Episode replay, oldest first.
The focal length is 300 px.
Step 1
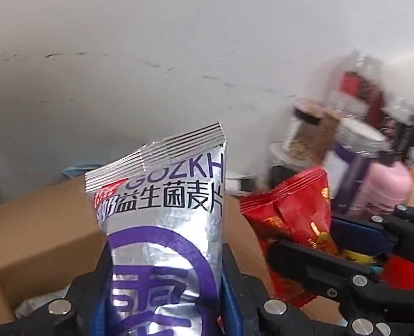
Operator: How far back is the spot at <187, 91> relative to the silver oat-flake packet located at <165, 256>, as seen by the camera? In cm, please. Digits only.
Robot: 43.1
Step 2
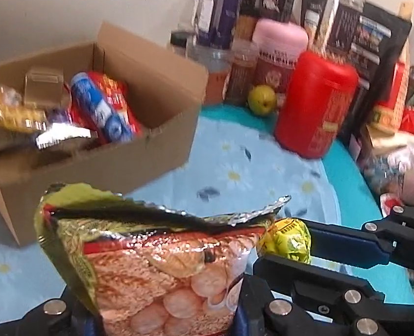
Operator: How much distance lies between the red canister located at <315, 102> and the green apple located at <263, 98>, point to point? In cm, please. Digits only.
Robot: 12.2
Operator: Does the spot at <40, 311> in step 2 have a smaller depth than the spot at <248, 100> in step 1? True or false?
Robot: true
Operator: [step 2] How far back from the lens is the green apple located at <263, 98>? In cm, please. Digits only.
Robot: 51.1
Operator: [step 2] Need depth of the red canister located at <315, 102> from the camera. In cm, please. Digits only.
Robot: 40.7
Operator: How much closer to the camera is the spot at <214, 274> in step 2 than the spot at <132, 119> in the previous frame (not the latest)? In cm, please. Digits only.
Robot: 47.9
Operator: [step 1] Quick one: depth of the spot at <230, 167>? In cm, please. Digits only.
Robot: 58.4
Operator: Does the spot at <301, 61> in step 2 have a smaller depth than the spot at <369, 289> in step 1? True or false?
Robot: false
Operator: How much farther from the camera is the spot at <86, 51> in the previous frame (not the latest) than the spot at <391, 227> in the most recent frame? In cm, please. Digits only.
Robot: 35.8
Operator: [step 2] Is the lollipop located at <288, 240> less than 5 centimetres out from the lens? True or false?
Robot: false
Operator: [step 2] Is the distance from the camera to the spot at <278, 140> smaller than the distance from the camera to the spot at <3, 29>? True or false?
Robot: true
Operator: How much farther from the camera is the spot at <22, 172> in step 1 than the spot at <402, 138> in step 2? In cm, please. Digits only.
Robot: 21.7
